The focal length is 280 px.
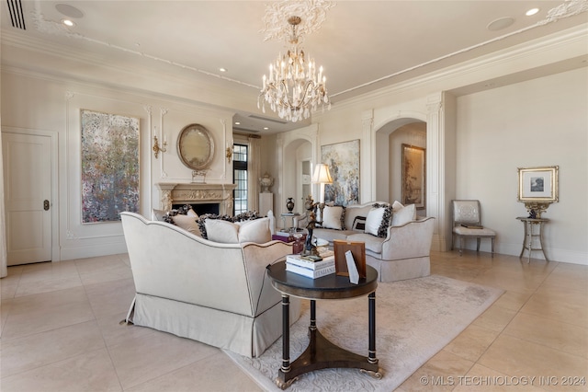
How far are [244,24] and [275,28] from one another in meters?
0.41

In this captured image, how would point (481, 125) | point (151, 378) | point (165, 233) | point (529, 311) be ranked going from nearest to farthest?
1. point (151, 378)
2. point (165, 233)
3. point (529, 311)
4. point (481, 125)

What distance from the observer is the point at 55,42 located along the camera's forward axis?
4.31 metres

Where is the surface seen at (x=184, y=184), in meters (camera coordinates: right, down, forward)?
(-2.36, -0.25, 6.00)

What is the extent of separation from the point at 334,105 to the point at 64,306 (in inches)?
262

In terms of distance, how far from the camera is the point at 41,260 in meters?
4.60

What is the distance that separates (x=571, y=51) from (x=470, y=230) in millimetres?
2983

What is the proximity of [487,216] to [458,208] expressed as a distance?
1.81ft

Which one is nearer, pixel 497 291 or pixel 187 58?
pixel 497 291

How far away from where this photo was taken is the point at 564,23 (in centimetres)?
381

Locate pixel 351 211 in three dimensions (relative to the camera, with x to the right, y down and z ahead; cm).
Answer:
(106, 28, 518)

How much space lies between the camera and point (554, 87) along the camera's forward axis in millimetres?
4645

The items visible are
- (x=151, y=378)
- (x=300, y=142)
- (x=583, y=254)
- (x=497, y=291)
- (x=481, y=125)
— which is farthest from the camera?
(x=300, y=142)

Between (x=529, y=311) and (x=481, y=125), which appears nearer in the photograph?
(x=529, y=311)

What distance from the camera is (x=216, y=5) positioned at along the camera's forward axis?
3.35 meters

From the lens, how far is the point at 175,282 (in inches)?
87.7

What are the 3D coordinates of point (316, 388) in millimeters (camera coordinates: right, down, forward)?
(134, 1147, 1666)

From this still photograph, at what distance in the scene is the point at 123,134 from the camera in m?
5.28

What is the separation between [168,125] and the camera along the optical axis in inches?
231

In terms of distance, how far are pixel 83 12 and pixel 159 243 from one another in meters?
3.40

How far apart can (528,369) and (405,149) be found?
21.2 ft

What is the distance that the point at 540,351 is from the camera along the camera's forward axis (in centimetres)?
204

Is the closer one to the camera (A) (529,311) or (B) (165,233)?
(B) (165,233)
